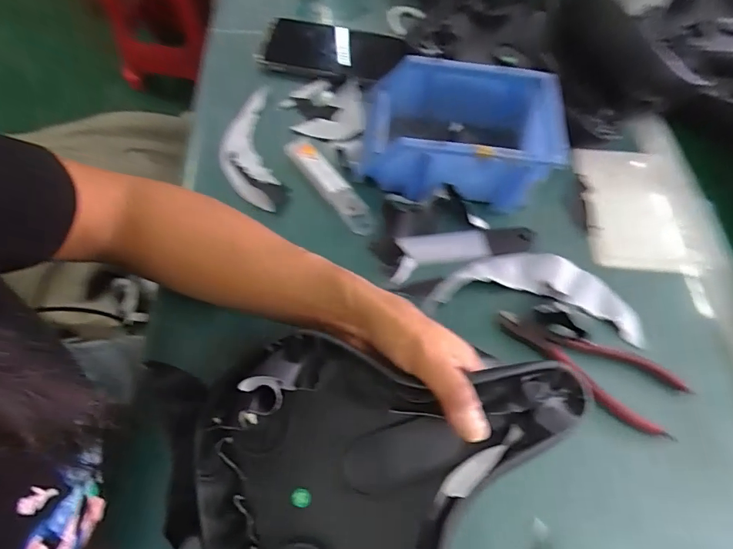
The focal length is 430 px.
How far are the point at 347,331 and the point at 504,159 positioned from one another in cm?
20.4

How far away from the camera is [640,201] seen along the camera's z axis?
0.46 meters

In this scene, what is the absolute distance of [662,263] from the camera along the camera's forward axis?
1.363 feet

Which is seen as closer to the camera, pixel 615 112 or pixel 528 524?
pixel 528 524

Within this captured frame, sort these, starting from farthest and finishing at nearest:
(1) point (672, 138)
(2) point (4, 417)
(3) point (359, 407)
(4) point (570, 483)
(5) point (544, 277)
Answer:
(1) point (672, 138) > (5) point (544, 277) > (4) point (570, 483) > (3) point (359, 407) > (2) point (4, 417)

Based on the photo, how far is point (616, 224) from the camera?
1.444ft

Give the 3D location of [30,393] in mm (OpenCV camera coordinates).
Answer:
(-151, 54, 195)

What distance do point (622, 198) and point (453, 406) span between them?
1.114 feet

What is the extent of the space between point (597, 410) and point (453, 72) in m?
0.33

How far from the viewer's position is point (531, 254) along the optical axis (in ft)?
1.33

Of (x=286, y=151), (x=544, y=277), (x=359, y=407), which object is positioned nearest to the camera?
(x=359, y=407)

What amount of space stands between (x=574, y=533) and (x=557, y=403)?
10.8cm

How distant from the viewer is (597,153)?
477 mm

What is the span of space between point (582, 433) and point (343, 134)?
357mm

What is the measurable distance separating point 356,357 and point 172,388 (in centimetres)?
15.2

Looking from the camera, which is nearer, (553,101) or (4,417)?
(4,417)

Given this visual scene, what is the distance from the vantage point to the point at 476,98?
44.8 cm

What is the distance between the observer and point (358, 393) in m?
0.28

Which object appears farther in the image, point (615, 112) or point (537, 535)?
point (615, 112)

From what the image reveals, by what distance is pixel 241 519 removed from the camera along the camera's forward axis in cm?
26.9

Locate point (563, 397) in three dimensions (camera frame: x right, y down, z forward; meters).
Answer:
(0.126, 0.078, 0.276)

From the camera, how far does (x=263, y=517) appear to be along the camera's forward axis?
0.859 feet

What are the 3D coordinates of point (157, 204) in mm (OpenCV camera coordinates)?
(-147, -50, 305)
